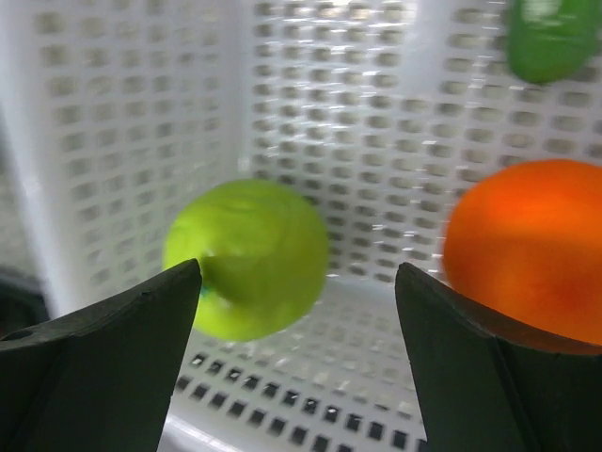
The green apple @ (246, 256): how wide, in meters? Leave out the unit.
0.062

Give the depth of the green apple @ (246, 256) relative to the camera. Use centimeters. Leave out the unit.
15.0

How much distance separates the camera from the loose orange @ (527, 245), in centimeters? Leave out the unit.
12.1

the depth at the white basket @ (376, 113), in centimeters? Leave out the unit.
18.0

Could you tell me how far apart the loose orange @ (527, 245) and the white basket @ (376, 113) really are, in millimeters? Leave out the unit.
93

